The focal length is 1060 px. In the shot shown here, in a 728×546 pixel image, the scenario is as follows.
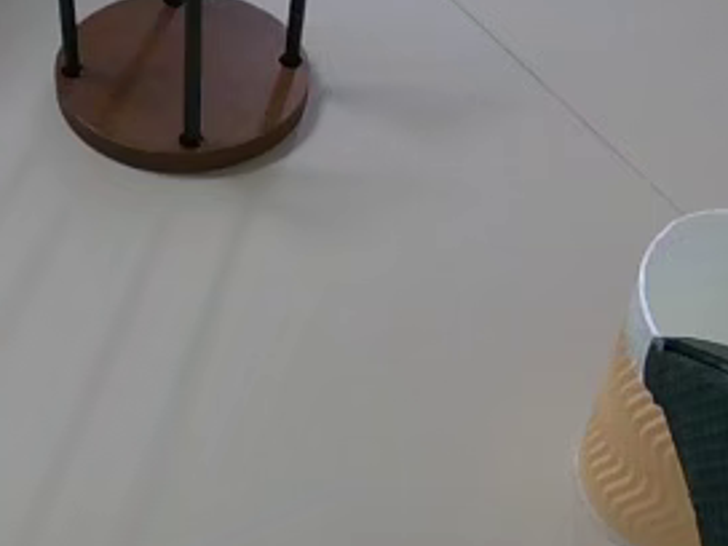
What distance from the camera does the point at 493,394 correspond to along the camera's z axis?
1.156 ft

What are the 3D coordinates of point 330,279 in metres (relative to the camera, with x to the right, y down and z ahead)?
(-0.012, 0.002, 0.373)

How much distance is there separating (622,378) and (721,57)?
0.243 m

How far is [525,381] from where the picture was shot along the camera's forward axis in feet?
1.174

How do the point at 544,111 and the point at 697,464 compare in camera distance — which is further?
the point at 544,111

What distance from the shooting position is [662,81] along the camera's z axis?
18.66 inches

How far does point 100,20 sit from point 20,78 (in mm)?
44

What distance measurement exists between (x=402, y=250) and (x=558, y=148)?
0.288ft

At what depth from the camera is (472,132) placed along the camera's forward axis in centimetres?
43.4

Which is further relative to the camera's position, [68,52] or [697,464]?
[68,52]

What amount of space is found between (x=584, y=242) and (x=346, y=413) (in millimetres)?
120

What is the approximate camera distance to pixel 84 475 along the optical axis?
1.006 ft

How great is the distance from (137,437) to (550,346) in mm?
140

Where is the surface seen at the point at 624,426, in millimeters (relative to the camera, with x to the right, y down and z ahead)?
(69, 41, 304)

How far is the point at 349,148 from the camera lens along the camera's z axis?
16.43 inches

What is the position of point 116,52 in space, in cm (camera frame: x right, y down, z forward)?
(-10.0, -9.0, 42.3)

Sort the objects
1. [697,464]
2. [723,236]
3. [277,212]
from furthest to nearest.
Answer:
[277,212]
[723,236]
[697,464]

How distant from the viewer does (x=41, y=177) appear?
38.2 cm

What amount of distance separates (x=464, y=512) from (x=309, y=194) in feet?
0.440

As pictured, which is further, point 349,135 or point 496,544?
point 349,135

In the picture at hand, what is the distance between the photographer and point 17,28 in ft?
1.430

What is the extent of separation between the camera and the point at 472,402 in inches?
13.72

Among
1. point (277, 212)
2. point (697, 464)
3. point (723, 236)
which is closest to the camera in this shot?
point (697, 464)
